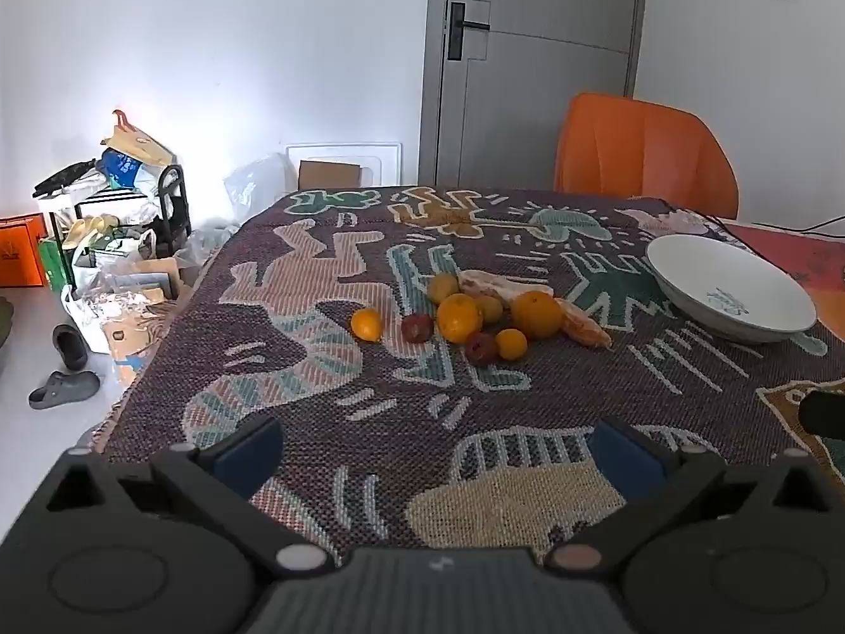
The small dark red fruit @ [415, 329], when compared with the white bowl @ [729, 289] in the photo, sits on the left.
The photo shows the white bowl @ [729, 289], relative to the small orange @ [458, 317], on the right.
